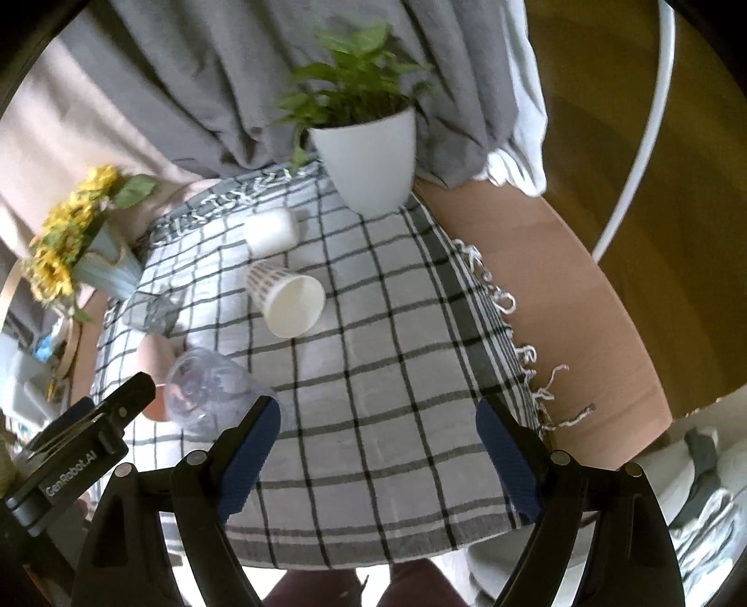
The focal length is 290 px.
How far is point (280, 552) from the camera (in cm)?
20.9
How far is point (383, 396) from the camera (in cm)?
27.8
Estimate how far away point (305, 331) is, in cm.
33.0
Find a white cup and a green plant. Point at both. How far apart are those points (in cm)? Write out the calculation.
White cup: pixel (289, 298), depth: about 29.5 cm
Green plant: pixel (362, 104), depth: about 30.0 cm
Difference in the image plane: about 27.1 cm
Depth difference = 30.0 - 29.5 = 0.5 cm
Total distance = sqrt(difference in the image plane^2 + depth difference^2) = sqrt(27.1^2 + 0.5^2) = 27.1 cm
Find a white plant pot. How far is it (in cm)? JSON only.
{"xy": [369, 161], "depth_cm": 31.9}
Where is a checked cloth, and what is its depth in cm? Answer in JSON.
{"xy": [377, 469], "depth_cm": 24.4}
